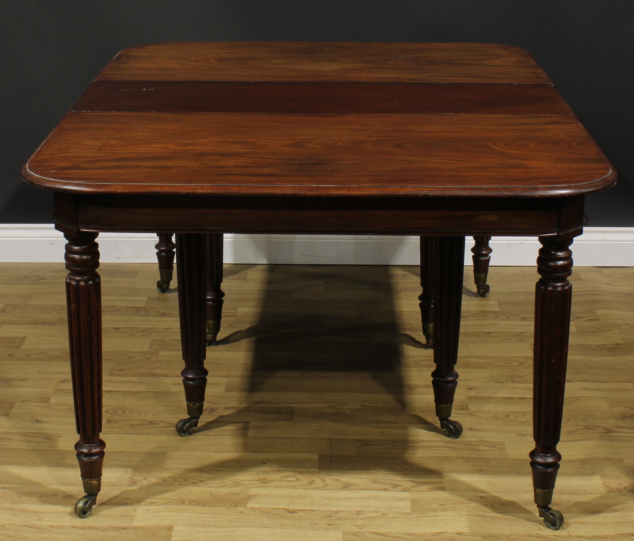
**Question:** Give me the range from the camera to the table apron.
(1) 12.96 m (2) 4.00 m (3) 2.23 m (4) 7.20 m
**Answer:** 3

